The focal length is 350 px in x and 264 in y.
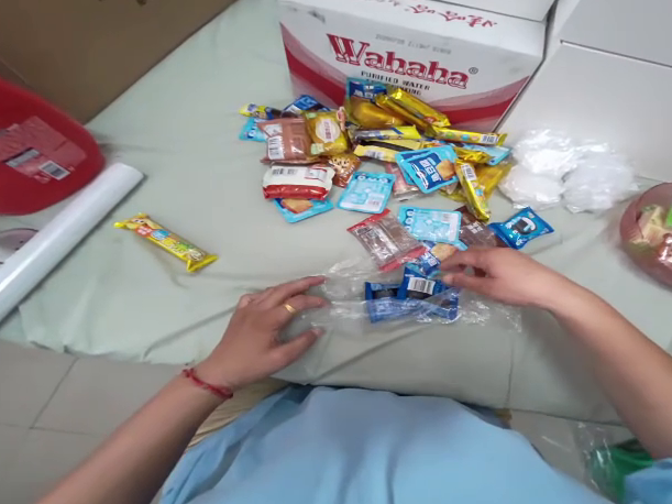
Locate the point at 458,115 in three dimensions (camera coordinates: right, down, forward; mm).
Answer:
(189, -280, 498)

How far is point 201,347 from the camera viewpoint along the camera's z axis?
439 mm

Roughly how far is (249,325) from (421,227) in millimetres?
260

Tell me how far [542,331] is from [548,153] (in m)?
0.320

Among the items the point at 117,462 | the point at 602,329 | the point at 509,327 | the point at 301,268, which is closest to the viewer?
the point at 602,329

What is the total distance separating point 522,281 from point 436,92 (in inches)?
14.78

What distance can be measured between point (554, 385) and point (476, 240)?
0.248 meters

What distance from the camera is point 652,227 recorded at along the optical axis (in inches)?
17.01

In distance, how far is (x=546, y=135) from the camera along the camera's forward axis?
43.8 cm

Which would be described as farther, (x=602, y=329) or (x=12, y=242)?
(x=12, y=242)

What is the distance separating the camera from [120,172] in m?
0.492

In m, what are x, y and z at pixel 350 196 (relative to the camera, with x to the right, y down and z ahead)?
(0.023, -0.104, 0.496)

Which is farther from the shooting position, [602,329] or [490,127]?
[490,127]

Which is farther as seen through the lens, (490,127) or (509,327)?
(490,127)

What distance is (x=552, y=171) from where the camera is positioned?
0.448 meters

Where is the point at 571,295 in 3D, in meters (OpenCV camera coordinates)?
(0.215, 0.054, 0.290)

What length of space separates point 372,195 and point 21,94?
39.0 centimetres

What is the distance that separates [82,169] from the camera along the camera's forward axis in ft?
1.634

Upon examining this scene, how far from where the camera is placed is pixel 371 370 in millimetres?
415

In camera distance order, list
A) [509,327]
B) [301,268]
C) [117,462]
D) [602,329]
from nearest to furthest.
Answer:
[602,329] < [117,462] < [509,327] < [301,268]

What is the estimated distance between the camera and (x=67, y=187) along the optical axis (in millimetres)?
500

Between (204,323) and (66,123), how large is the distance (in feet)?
1.124

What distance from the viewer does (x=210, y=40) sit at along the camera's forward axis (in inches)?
24.96
